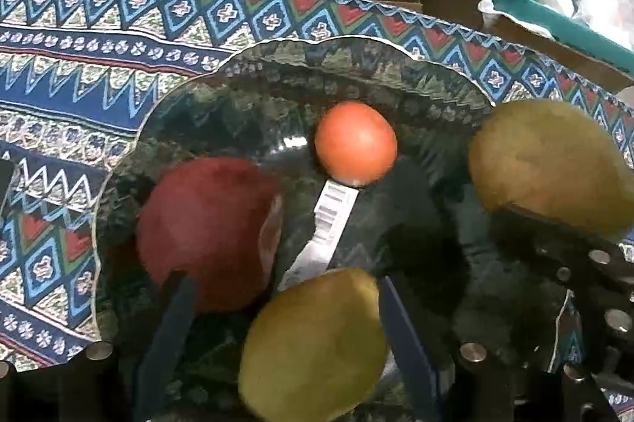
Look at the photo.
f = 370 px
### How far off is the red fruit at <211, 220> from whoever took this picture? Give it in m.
~0.150 m

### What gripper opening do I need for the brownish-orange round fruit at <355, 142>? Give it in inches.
~1.7 in

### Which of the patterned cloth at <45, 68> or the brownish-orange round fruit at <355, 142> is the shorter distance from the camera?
the brownish-orange round fruit

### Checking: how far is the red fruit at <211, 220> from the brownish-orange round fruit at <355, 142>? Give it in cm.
~8.7 cm

